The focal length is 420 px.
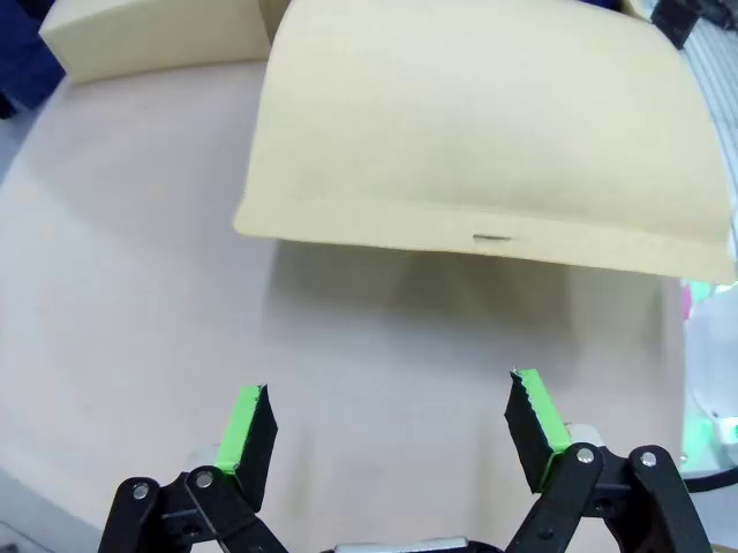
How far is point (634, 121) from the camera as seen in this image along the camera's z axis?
17.3cm

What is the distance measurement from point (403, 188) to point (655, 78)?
0.563 feet

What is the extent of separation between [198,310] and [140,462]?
0.342ft

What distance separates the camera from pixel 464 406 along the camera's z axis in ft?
0.72

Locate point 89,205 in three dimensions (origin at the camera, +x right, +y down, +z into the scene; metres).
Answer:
(-0.224, -0.062, 0.280)

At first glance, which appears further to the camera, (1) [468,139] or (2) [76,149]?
(2) [76,149]

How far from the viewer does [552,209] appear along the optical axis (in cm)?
16.9

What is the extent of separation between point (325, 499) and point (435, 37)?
25.8 centimetres

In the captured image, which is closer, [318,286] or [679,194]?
[679,194]

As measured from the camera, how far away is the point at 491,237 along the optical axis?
0.17 m

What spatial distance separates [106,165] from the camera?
0.29m

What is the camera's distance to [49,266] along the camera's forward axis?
0.26 meters

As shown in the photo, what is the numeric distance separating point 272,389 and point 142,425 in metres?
0.09

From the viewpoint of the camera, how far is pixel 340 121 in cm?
18.8

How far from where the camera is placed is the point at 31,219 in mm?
282

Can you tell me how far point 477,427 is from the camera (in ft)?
0.70

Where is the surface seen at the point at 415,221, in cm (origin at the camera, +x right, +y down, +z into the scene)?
(2.0, -2.5, 17.2)

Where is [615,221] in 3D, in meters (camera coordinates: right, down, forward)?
(0.112, -0.028, 0.166)

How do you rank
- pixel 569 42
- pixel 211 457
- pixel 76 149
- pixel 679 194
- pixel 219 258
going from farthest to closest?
pixel 76 149 → pixel 219 258 → pixel 569 42 → pixel 679 194 → pixel 211 457

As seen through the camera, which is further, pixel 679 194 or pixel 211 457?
pixel 679 194

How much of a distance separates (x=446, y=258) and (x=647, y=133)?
138 mm

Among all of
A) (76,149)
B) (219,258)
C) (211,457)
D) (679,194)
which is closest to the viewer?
(211,457)

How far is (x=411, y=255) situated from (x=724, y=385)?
32.3 centimetres
